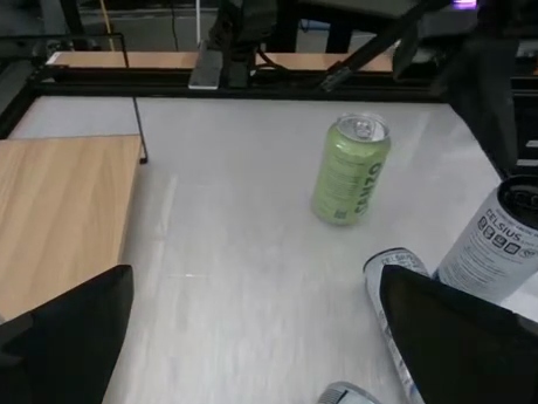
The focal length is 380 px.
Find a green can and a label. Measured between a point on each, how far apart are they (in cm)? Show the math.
Green can: pixel (357, 144), depth ~ 37.2 cm
Label: pixel (502, 251), depth ~ 27.4 cm
Gap in the image plane ~ 11.9 cm
Depth gap = 37.2 - 27.4 = 9.8 cm
Straight-line distance = sqrt(gap in the image plane**2 + depth gap**2) = sqrt(11.9**2 + 9.8**2) = 15.4 cm
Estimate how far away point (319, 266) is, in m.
0.419
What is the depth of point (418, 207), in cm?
47.5
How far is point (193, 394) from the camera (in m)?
0.332
